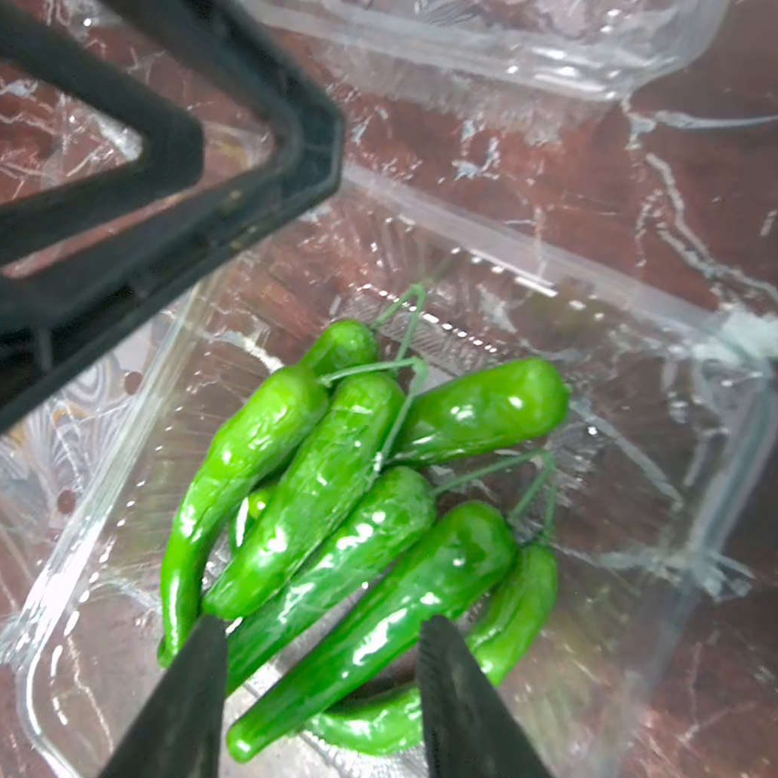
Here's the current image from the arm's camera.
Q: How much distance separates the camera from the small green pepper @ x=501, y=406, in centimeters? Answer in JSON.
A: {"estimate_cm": 15}
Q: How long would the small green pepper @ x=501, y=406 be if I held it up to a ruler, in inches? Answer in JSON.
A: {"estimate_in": 2}
